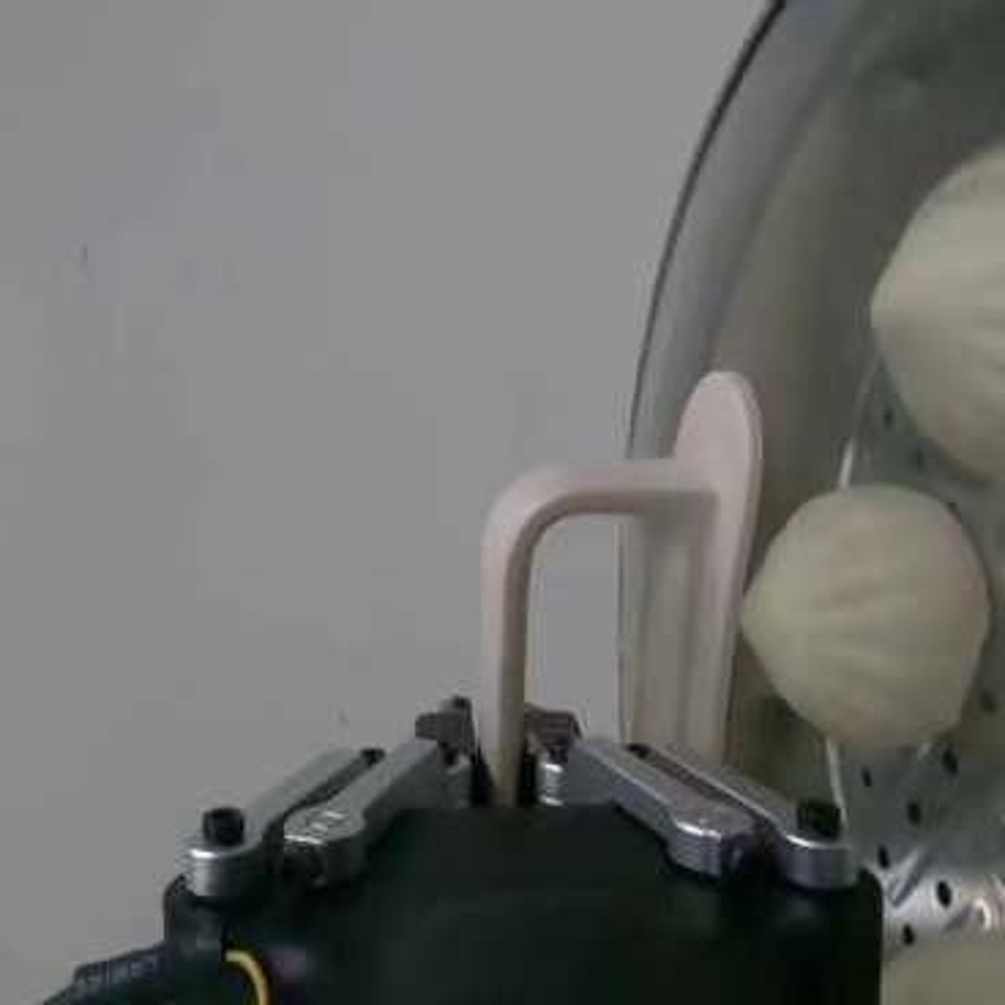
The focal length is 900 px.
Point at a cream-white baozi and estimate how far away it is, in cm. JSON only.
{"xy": [864, 613], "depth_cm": 23.9}
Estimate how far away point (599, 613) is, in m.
0.470
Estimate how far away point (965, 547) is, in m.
0.240
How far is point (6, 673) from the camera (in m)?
0.451
